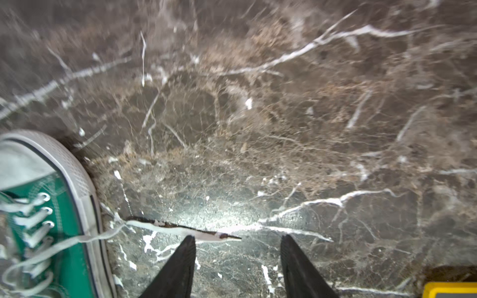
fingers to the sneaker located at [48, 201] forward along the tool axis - 9 centimetres
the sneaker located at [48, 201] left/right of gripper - Left
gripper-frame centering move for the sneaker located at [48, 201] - Left 22 centimetres, then down 5 centimetres
